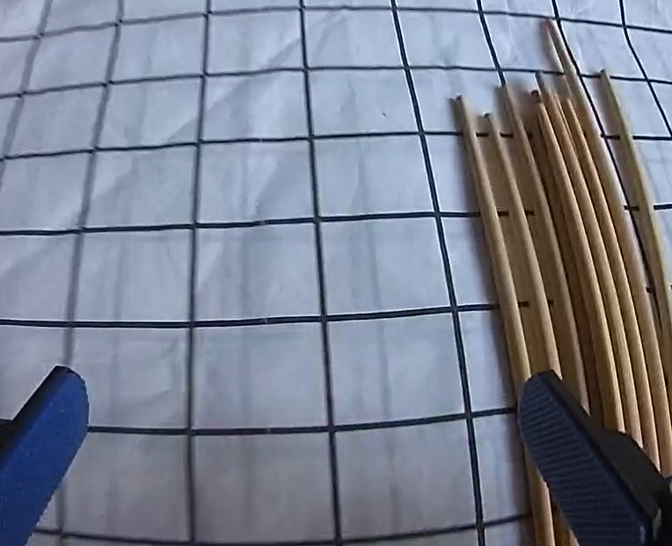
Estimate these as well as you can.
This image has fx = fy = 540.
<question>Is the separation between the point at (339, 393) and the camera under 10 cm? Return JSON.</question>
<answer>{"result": false}</answer>
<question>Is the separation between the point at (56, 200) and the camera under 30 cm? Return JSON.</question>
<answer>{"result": true}</answer>
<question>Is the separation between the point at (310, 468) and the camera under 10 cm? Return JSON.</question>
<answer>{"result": false}</answer>
